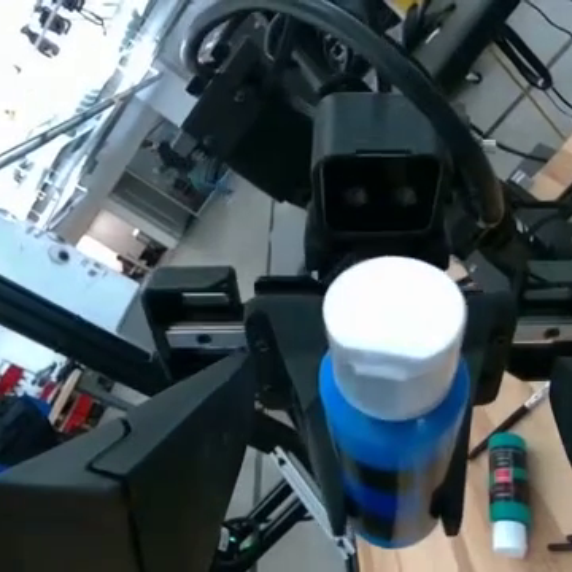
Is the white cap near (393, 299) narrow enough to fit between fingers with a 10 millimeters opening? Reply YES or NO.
NO
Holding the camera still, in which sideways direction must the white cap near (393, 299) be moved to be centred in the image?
left
